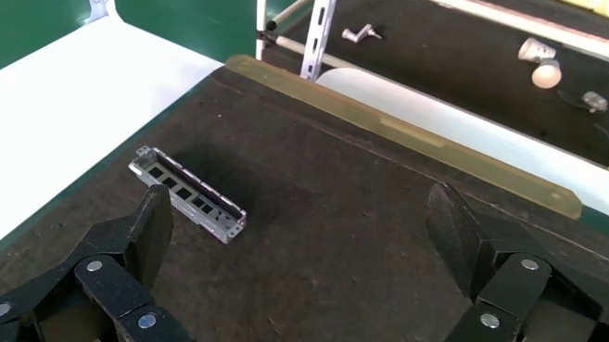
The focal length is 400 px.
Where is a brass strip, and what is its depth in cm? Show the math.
Location: (400, 134)
Edges: (232, 57), (581, 209)
Size in the image = sqrt((581 - 232)^2 + (209 - 57)^2) = 381 px
Physical size: about 43.9 cm
Distance from the camera = focal length * physical size / size in the image = 400 * 43.9 / 381 = 46.1 cm
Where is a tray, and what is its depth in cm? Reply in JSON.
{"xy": [192, 200], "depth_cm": 38.2}
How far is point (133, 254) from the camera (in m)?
0.12
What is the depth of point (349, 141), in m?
0.46
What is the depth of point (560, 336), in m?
0.10
